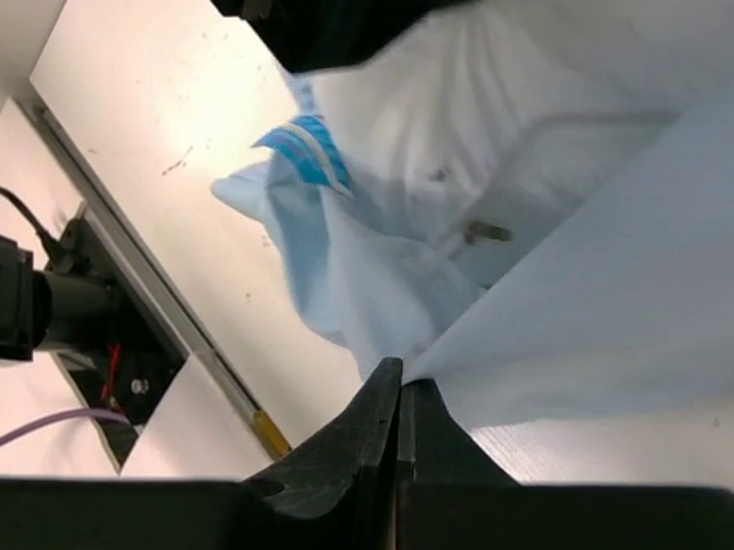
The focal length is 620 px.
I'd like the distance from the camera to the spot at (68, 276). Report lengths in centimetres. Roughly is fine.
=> 51
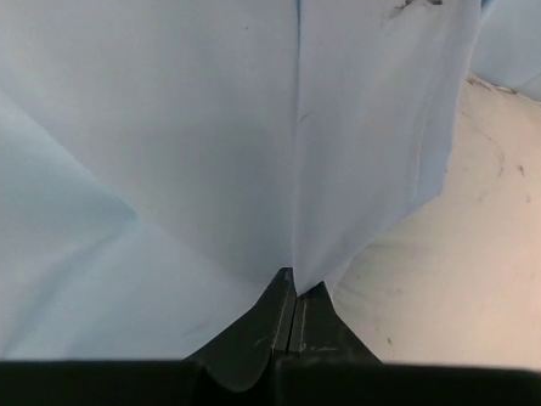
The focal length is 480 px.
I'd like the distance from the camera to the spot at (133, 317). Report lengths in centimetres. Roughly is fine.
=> 21
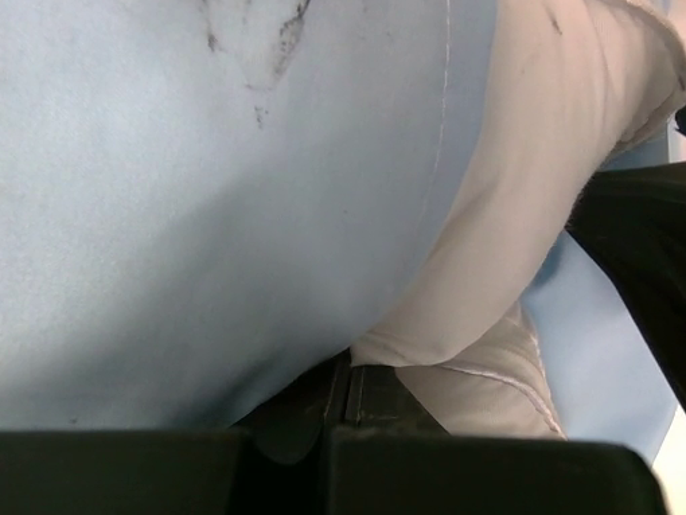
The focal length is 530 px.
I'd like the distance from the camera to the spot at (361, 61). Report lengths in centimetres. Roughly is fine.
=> 7
